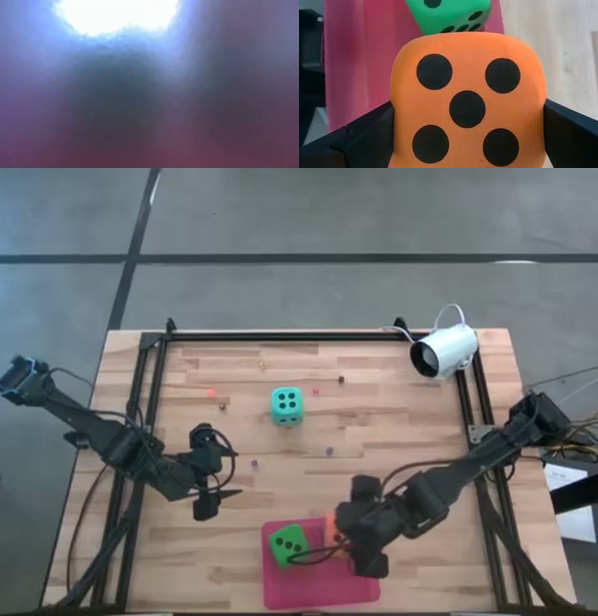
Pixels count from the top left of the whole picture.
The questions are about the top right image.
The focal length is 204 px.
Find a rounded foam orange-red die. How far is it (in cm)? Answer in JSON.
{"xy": [468, 127], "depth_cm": 9.2}
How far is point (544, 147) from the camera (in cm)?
9.5
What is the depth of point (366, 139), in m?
0.071
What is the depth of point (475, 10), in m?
0.195
